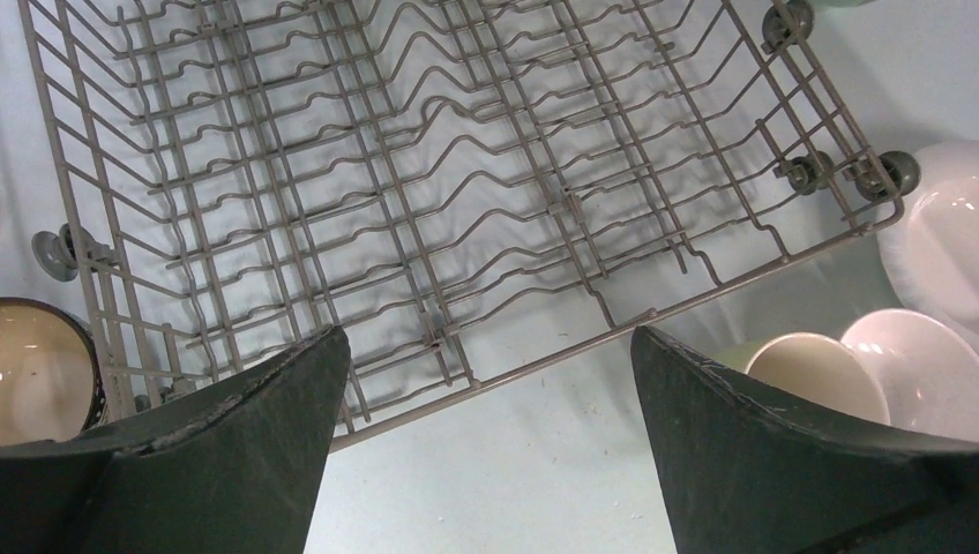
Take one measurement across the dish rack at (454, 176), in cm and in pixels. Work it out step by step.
Actual size ≈ 45.4 cm
Opposite edges: (67, 223), (887, 223)
Apparent size = 887 − 67 = 820 px
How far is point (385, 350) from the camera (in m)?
0.340
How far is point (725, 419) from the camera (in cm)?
8.9
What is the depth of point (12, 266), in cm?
33.6
